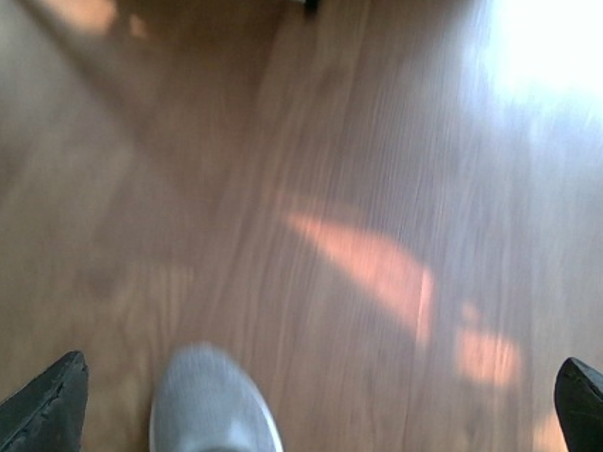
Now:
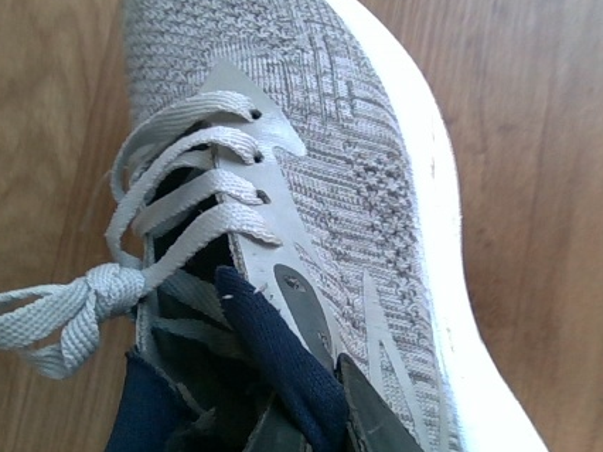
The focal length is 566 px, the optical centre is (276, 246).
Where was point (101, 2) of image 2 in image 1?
[165, 334]
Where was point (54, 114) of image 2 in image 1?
[131, 397]
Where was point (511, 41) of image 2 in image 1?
[387, 376]
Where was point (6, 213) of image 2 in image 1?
out of view
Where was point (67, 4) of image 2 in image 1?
[145, 333]
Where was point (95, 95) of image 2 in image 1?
[156, 388]
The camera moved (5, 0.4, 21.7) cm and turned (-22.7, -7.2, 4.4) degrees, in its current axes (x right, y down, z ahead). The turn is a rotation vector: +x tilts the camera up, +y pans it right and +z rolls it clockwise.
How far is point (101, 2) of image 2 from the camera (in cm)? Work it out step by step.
Same point in image 1: (165, 334)
Lens distortion: small
Without the rotation = (165, 334) rotated by (22.7, 7.2, -4.4) degrees = (235, 112)
Disparity in x = 235 - 101 = 134 px
Pixels from centre = 235 - 276 = -41 px
Depth = (focal length × move right - pixels from centre × move ahead) / disparity = (566 × 5 - (-41) × 21.7) / 134 = (2830 - (-889.7)) / 134 = 3719.7 / 134 = 27.8 cm
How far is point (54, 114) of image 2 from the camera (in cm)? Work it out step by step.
Same point in image 1: (131, 397)
Lens distortion: small
Without the rotation = (131, 397) rotated by (22.7, 7.2, -4.4) degrees = (211, 175)
Disparity in x = 211 - 54 = 157 px
Pixels from centre = 211 - 276 = -65 px
Depth = (focal length × move right - pixels from centre × move ahead) / disparity = (566 × 5 - (-65) × 21.7) / 157 = (2830 - (-1410.5)) / 157 = 4240.5 / 157 = 27.0 cm
